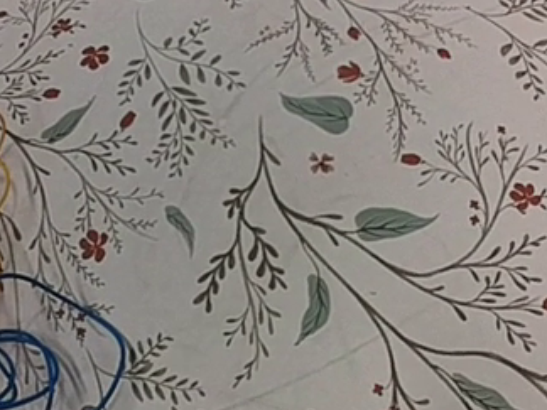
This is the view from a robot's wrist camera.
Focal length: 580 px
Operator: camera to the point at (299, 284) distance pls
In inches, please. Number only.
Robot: 8.6
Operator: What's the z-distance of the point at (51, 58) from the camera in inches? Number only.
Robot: 11.2
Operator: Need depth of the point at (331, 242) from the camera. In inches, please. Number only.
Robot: 8.9
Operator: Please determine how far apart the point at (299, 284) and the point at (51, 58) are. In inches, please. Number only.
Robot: 7.1
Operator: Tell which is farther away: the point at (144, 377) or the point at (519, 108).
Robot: point at (519, 108)
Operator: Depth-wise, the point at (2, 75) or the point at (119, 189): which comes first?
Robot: point at (119, 189)
